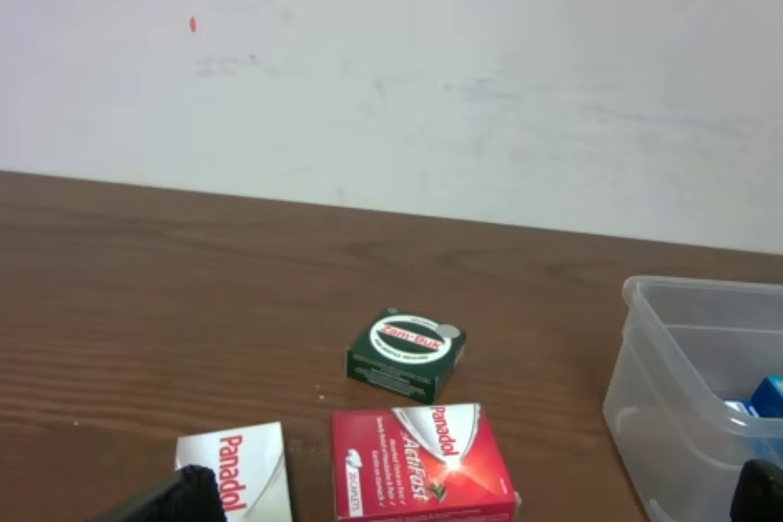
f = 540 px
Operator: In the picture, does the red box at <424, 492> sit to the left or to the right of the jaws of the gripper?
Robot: Left
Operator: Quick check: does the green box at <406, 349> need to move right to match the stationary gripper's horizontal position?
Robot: Yes
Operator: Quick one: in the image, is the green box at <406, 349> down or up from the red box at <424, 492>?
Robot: Up
